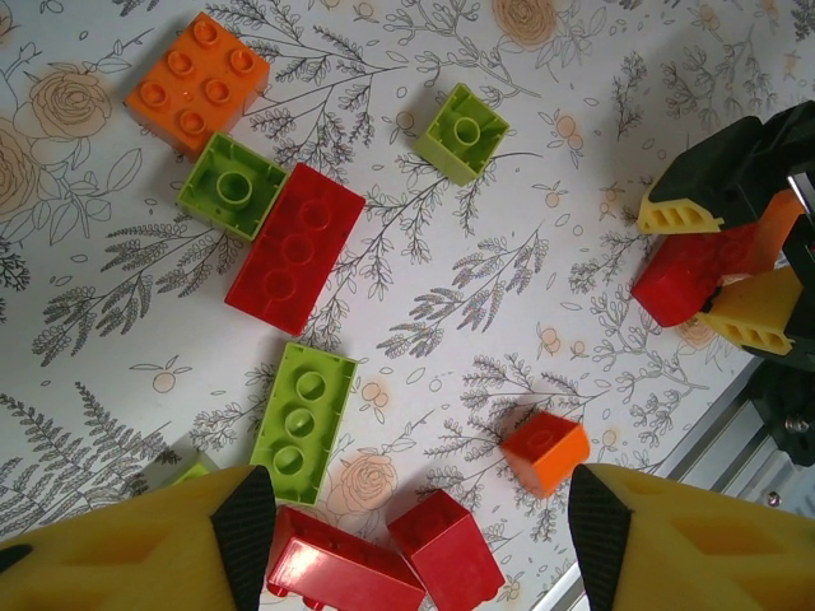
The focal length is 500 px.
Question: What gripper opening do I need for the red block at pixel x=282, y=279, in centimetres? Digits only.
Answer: 3.1

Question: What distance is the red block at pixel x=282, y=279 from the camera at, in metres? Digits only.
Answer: 0.197

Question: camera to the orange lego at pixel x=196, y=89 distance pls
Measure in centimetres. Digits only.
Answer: 19.0

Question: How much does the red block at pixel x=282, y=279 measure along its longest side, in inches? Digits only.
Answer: 2.5

